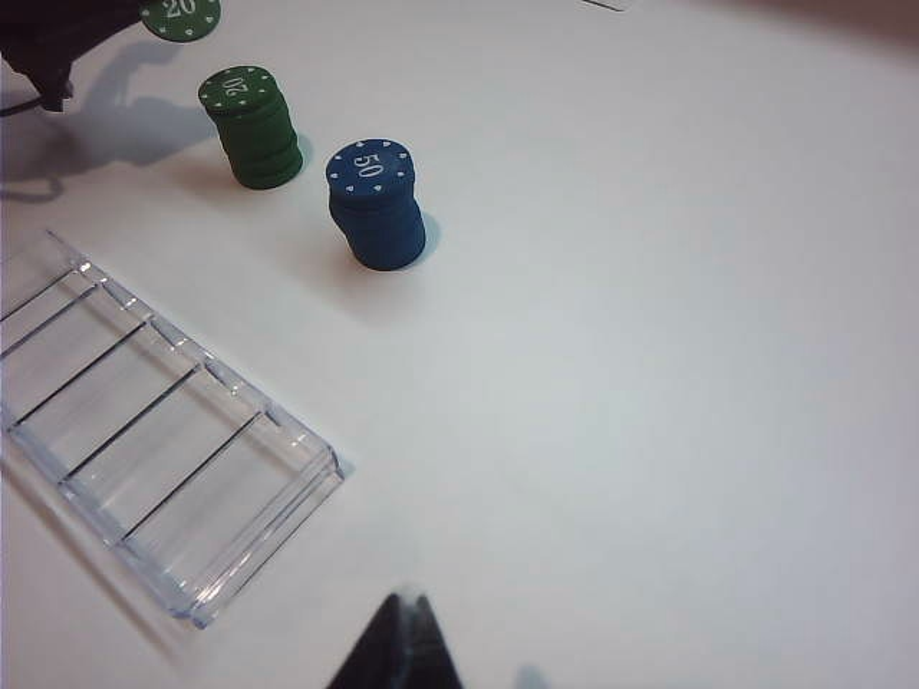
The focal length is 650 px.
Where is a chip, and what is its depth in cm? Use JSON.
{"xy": [174, 20], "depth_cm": 32.0}
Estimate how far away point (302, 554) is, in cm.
24.5
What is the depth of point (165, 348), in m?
0.307
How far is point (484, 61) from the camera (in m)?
0.419
